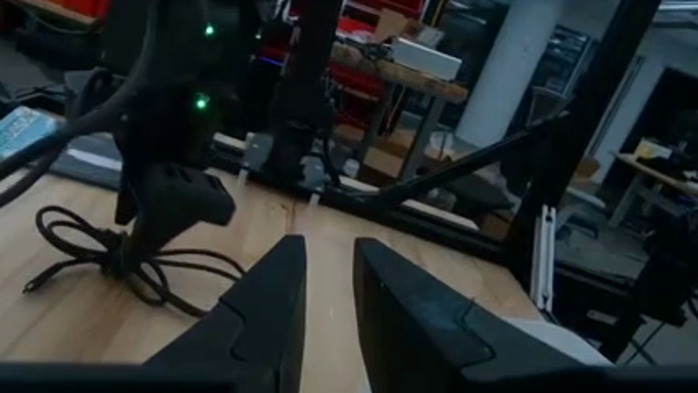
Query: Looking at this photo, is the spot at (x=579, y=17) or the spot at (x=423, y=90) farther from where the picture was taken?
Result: the spot at (x=579, y=17)
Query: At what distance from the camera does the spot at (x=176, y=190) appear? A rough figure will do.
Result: 32 centimeters
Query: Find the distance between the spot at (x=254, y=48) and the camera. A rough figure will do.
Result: 36 centimeters
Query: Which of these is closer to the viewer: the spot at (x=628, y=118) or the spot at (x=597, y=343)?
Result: the spot at (x=597, y=343)
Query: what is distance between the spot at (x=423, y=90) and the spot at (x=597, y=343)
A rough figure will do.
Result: 168 centimeters
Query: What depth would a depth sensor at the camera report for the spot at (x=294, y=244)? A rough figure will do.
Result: 10 centimeters
